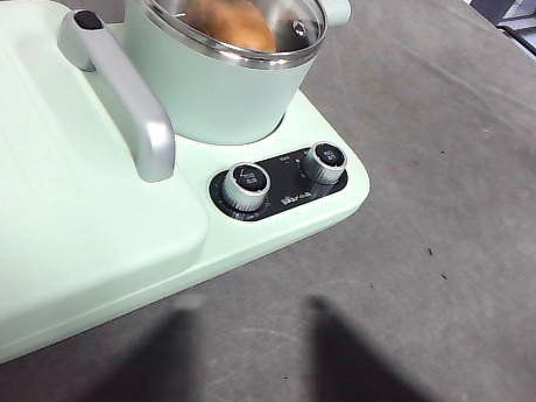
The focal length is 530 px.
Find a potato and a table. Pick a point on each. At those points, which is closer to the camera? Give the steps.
Potato: at (231, 20), depth ~ 40.0 cm
Table: at (477, 212), depth ~ 57.2 cm
Comparison: 40.0 < 57.2
Closer to the camera: potato
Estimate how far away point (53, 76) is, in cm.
37.2
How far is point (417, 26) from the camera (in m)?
0.819
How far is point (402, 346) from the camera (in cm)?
42.9
